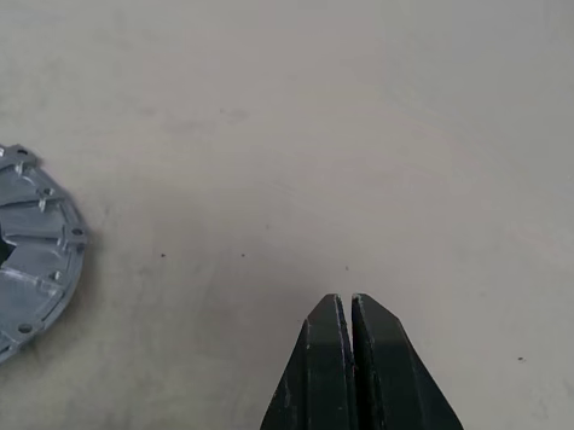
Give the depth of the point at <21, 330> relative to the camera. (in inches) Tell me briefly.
About 4.5 in.
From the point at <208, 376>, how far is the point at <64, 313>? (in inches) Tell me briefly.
Around 1.7 in.
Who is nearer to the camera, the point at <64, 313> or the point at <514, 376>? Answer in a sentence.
It's the point at <64, 313>.
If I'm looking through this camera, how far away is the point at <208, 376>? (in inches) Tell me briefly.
5.2 in, roughly.
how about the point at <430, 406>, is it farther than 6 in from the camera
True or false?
False
